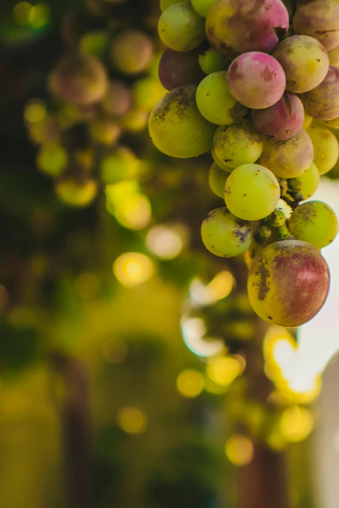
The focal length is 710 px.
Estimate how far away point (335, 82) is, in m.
0.180
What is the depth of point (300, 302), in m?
0.169
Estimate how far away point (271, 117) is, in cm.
17.5
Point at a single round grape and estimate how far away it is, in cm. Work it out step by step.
Pixel: (288, 283)
Opposite edges: (274, 324), (302, 241)
Size in pixels = √((302 − 274)² + (324 − 241)²) = 88 px
Real size ≈ 2.1 cm
Depth = focal length × real size / size in pixels = 710 × 2.1 / 88 = 16.9 cm
